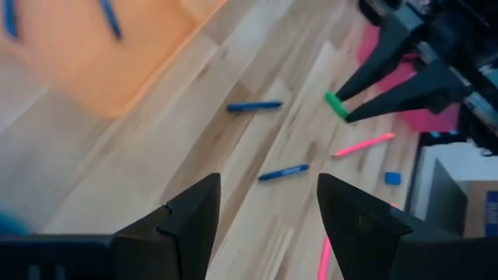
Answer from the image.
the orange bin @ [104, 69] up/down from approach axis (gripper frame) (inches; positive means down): -1.5
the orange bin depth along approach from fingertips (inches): 6.3
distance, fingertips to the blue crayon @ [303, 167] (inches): 10.2
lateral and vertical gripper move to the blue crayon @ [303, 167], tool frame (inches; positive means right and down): 2.6, 4.0
